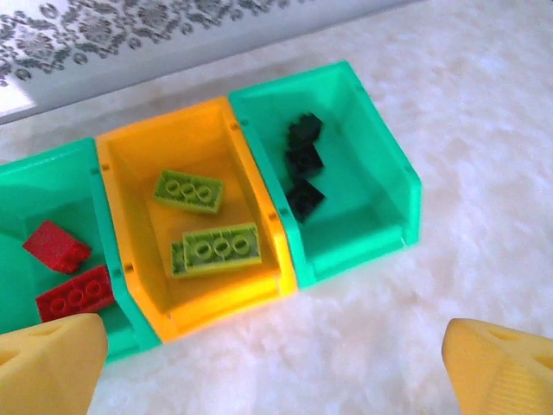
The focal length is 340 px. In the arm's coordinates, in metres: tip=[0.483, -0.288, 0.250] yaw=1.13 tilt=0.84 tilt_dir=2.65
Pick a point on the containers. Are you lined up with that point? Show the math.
Containers: pixel (406, 199)
Spot straight below the gripper: (258, 344)
Error right in the picture ≈ 0.123 m
Error up in the picture ≈ 0.117 m
Picture right, in the arm's axes = (cos(yaw), sin(yaw)) = (cos(1.13), sin(1.13)) = (0.427, 0.904)
Picture up, in the arm's axes = (-sin(yaw), cos(yaw)) = (-0.904, 0.427)
Move = error right · picture right + error up · picture up = 0.123 · (0.427, 0.904) + 0.117 · (-0.904, 0.427) = (-0.053, 0.161) m
Target = tip + move = (0.483, -0.288) + (-0.053, 0.161) = (0.430, -0.127) m
Distance to move = √((-0.053)² + 0.161²) = 0.169 m
Lined up (within 0.02 m)? 0.169 ≥ 0.02, so no
